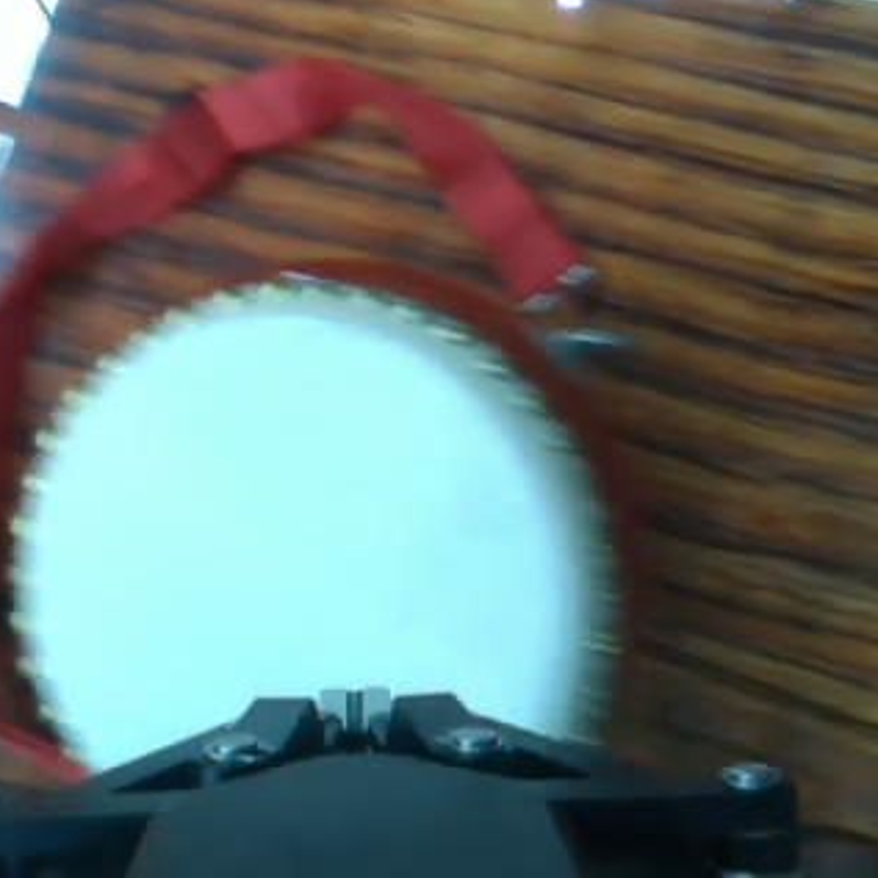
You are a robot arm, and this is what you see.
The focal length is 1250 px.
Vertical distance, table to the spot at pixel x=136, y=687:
0.11 meters
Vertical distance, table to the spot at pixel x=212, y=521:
0.12 meters
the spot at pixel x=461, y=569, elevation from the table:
0.12 meters
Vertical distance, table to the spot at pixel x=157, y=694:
0.11 meters
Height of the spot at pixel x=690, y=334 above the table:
0.00 meters
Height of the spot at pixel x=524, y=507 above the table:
0.12 meters
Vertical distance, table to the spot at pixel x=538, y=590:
0.12 meters
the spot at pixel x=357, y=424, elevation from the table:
0.12 meters
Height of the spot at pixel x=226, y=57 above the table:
0.00 meters
